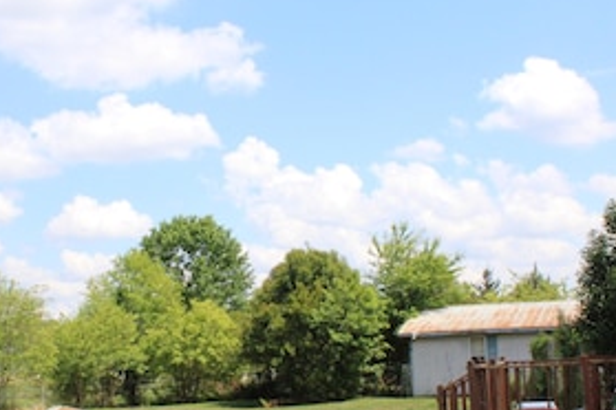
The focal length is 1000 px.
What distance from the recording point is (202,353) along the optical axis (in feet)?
140

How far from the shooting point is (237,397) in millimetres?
42725

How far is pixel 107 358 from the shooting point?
131 ft

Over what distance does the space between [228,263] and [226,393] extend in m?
28.8

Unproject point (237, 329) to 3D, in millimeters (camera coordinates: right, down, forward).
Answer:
(-3111, 5456, 43615)

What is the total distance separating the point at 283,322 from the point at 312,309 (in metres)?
1.34

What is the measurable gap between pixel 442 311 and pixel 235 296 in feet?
109

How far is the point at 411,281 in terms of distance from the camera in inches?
1819

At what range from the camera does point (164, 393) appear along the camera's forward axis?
44611mm

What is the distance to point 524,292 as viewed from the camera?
179ft

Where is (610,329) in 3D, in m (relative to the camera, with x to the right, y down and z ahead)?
(6.01, 2.52, 20.81)

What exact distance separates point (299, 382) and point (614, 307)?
19995mm

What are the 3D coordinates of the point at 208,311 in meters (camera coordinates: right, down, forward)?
(-4.43, 4.76, 44.19)

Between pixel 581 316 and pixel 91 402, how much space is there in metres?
25.7

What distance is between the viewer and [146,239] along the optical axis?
72487 millimetres

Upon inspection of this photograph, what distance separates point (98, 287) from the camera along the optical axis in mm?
56828

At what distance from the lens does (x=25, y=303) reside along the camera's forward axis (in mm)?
40510

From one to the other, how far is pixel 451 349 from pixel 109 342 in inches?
535
